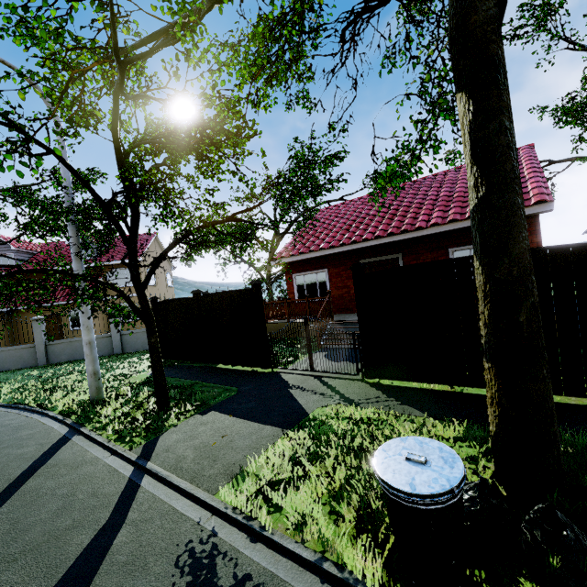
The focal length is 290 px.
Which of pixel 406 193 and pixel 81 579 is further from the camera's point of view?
pixel 406 193

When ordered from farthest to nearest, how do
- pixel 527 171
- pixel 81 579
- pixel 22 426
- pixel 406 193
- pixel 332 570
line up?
pixel 406 193 > pixel 527 171 > pixel 22 426 > pixel 81 579 > pixel 332 570

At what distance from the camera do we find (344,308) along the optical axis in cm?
1308

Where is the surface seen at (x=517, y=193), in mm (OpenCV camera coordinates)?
(2124, -951, 2779)

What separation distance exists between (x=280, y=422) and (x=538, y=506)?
370 cm

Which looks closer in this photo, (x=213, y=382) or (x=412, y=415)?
(x=412, y=415)

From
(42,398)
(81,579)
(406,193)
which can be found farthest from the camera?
(406,193)

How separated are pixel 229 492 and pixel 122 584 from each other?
130 cm

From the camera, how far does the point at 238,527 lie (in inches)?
123

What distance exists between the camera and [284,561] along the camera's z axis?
8.79 ft

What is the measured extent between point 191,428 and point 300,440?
2.34 meters

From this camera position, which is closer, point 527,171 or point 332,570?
point 332,570

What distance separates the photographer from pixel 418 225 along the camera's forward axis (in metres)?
10.3

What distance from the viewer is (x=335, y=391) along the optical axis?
20.7 feet

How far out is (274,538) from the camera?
9.42ft

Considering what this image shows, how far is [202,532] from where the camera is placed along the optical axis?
314cm

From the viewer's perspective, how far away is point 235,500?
3.43 m

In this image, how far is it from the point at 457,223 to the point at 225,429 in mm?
9196

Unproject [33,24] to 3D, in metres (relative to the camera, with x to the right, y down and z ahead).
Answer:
(-6.33, -6.56, 7.15)

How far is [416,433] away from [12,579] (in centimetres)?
480

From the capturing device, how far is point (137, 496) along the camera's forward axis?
3859 millimetres

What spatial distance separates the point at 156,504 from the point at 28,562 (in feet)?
3.93

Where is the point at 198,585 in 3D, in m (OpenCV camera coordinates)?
(-0.82, 2.53, 2.54)
